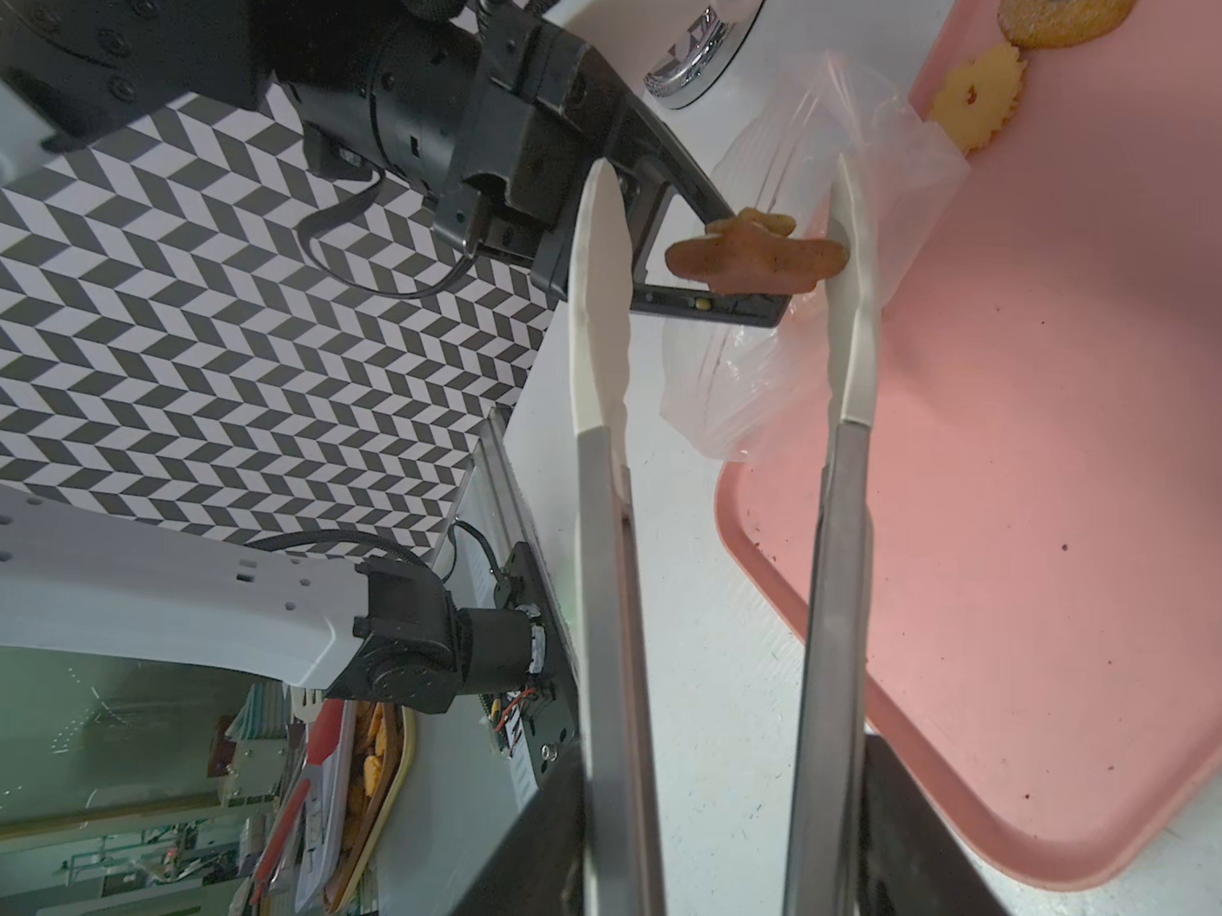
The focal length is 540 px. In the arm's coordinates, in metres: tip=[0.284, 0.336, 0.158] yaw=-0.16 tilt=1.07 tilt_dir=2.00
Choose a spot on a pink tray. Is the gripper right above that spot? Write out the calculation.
Pink tray: pixel (1146, 470)
Where the gripper would land: (990, 730)
Gap right in the picture ~ 0.059 m
Gap up in the picture ~ 0.073 m
Picture right, in the arm's axes = (cos(yaw), sin(yaw)) = (cos(-0.16), sin(-0.16)) = (0.987, -0.159)
Picture up, in the arm's axes = (-sin(yaw), cos(yaw)) = (0.159, 0.987)
Move = gap right * picture right + gap up * picture up = 0.059 * (0.987, -0.159) + 0.073 * (0.159, 0.987) = (0.070, 0.063) m
Goal = tip + move = (0.284, 0.336) + (0.070, 0.063) = (0.354, 0.399) m
Length of the move = sqrt(0.070**2 + 0.063**2) = 0.094 m
Lined up (within 0.02 m)? 0.094 >= 0.02, so no
